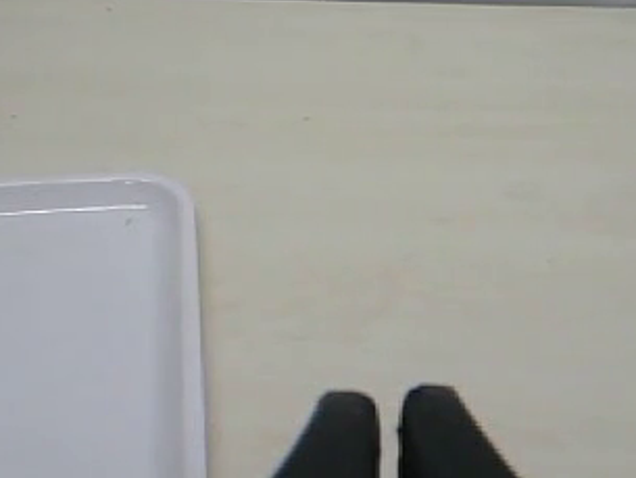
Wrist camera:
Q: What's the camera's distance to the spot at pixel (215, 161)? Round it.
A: Depth: 53 centimeters.
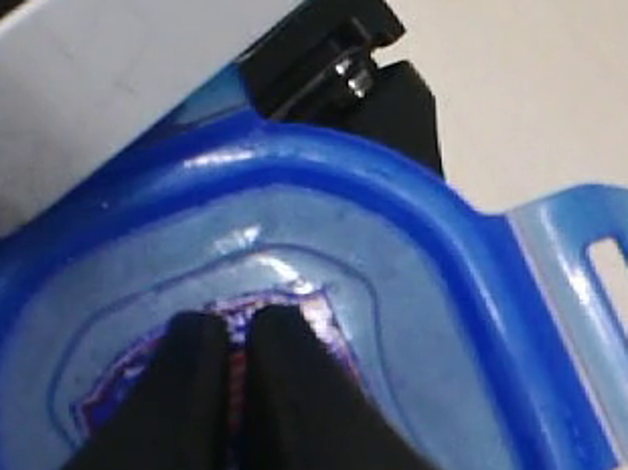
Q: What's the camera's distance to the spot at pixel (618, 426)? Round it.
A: Depth: 12 centimeters.
